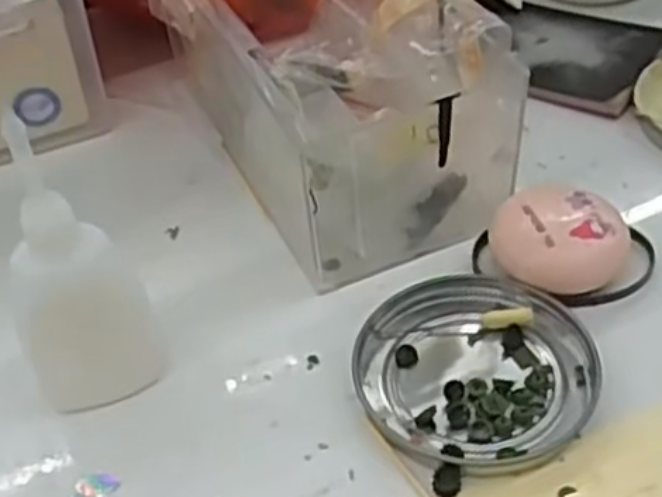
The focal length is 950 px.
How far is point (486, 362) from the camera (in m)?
0.318
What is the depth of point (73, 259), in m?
0.288
